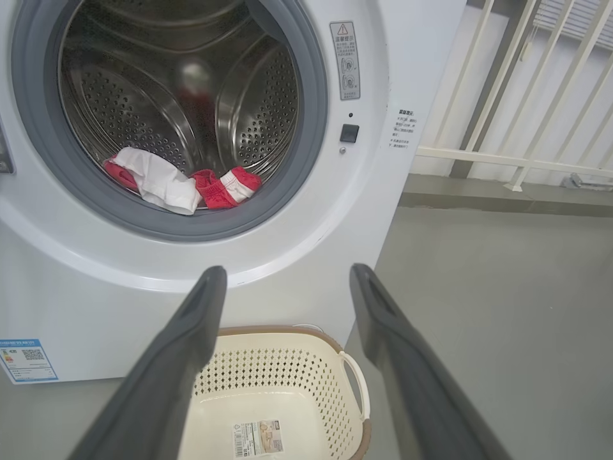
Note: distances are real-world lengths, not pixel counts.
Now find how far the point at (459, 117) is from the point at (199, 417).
Approx. 168.3 cm
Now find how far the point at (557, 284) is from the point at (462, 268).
Approx. 34.5 cm
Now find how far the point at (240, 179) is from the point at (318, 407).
Approx. 43.3 cm
